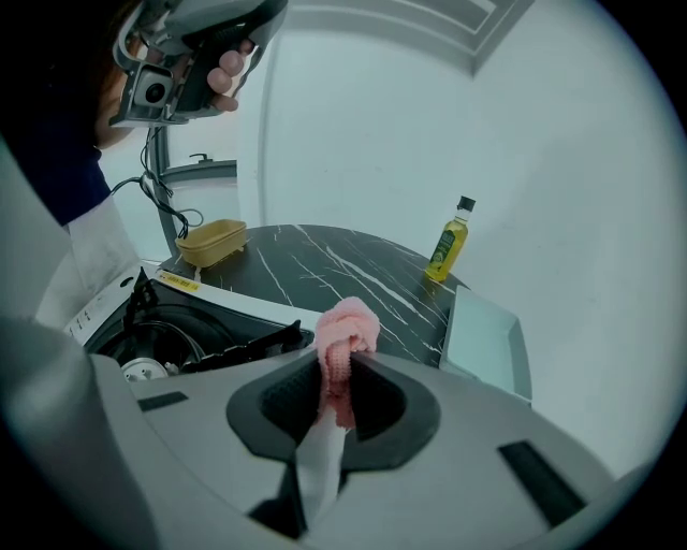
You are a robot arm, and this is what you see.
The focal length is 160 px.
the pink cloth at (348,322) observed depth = 9.2 cm
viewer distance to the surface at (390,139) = 58.2 cm
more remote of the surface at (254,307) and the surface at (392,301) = the surface at (392,301)
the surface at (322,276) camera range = 32.9 cm
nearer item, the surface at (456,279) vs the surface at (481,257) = the surface at (456,279)
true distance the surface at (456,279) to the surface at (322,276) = 36.7 cm
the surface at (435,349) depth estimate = 21.4 cm
